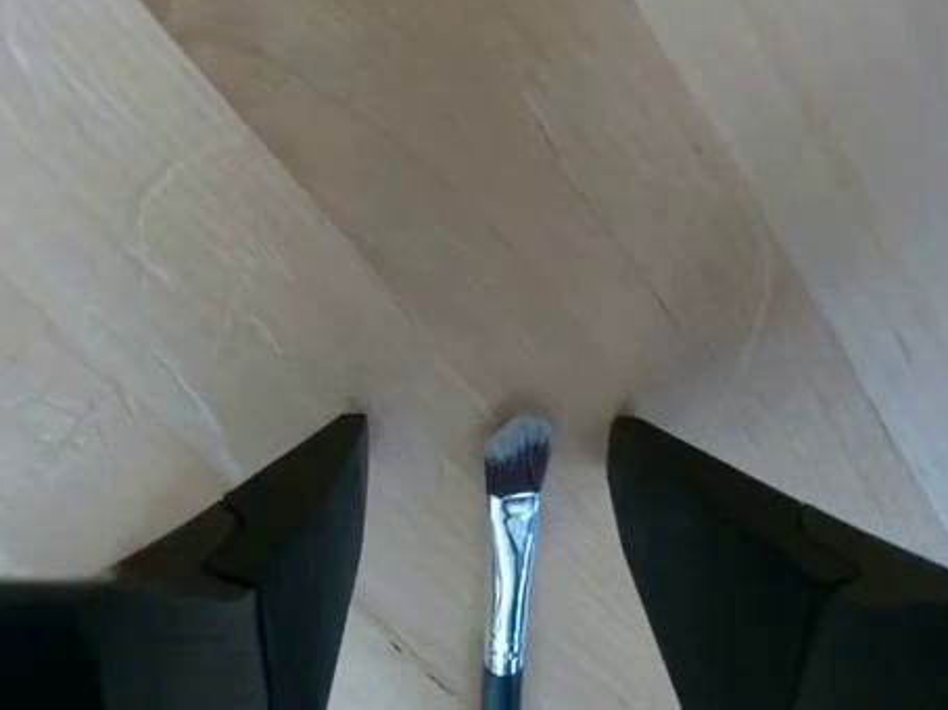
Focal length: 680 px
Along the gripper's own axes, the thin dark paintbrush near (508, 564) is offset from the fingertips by 0.3 centimeters right, 2.4 centimeters down and 0.0 centimeters forward.
